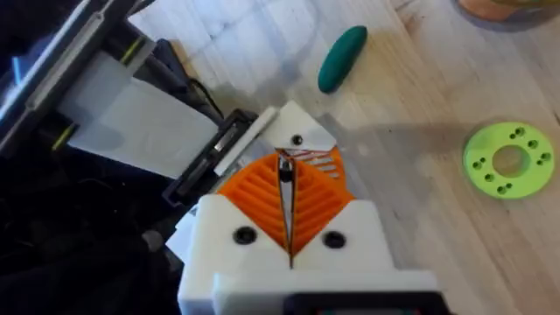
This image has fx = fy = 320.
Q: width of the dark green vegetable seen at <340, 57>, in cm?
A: It measures about 3.5 cm.
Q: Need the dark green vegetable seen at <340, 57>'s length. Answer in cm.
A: About 8.9 cm, I think.
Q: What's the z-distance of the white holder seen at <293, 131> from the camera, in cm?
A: About 25.8 cm.
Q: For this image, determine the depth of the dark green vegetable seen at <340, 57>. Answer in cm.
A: Around 38.5 cm.
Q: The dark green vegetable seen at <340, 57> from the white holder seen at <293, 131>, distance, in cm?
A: About 17.2 cm, straight-line.
